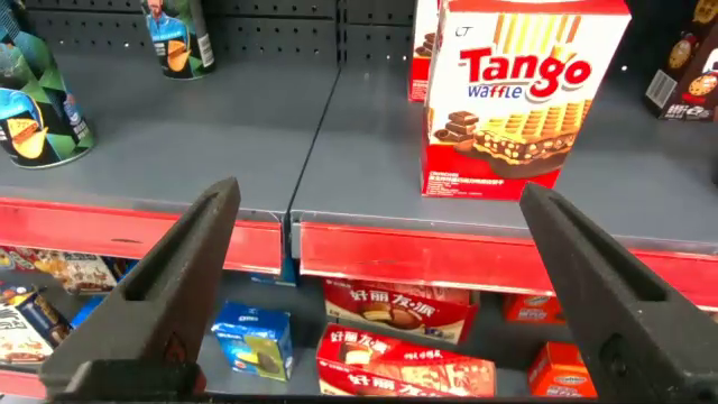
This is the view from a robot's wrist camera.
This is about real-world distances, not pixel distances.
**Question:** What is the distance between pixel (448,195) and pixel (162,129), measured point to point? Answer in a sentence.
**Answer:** The direct distance between pixel (448,195) and pixel (162,129) works out to 0.285 m.

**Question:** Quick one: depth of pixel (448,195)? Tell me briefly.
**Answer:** Pixel (448,195) is at a depth of 0.295 m.

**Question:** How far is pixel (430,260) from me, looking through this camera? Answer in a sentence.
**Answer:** Relative to the camera, pixel (430,260) sits at a depth of 0.272 m.

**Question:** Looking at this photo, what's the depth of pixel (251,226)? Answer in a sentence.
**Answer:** Relative to the camera, pixel (251,226) sits at a depth of 0.274 m.

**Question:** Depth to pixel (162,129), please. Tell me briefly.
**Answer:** Pixel (162,129) is at a depth of 0.367 m.

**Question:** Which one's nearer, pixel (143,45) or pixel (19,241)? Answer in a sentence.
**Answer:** Of pixel (143,45) and pixel (19,241), the camera is closer to pixel (19,241).

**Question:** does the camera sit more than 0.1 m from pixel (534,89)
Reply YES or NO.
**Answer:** YES

